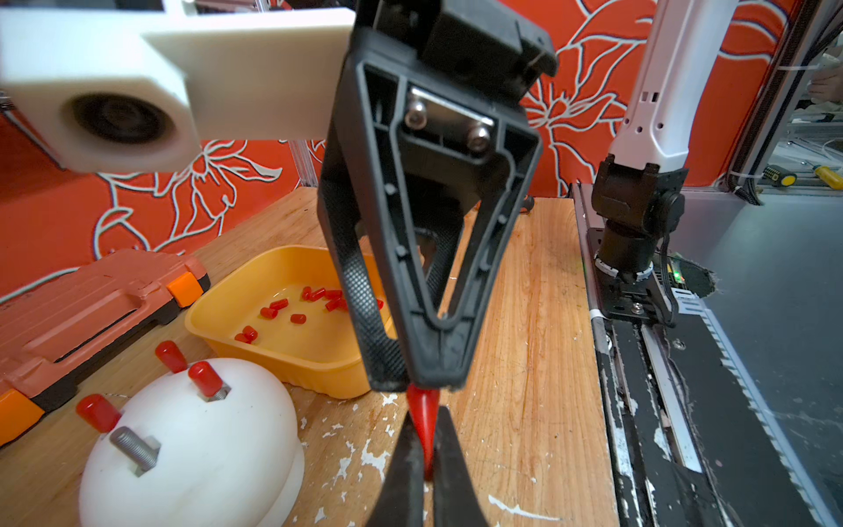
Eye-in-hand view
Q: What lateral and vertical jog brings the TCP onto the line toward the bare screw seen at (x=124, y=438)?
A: Go 15.2 cm to the left and 5.6 cm down.
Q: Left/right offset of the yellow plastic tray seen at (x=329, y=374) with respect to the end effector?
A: About 8.6 cm to the left.
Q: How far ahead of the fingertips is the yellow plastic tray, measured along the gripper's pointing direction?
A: 12.7 cm along the approach axis.
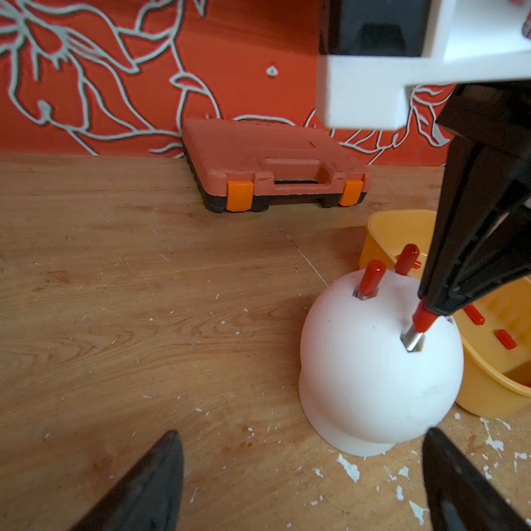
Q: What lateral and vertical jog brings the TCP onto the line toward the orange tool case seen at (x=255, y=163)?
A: Go 6.0 cm to the left and 1.4 cm up.
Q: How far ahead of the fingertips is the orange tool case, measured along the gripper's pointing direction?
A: 38.2 cm along the approach axis.
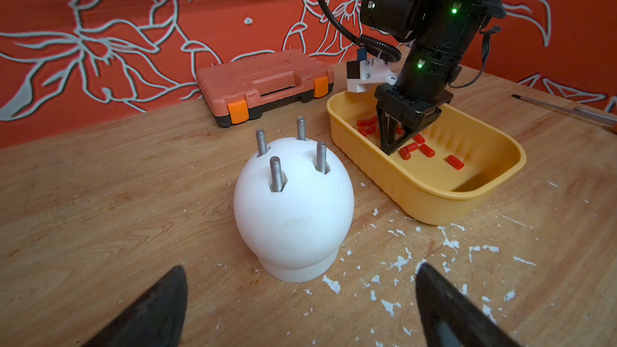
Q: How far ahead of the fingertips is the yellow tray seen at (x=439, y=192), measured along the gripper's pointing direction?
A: 12.5 cm along the approach axis.
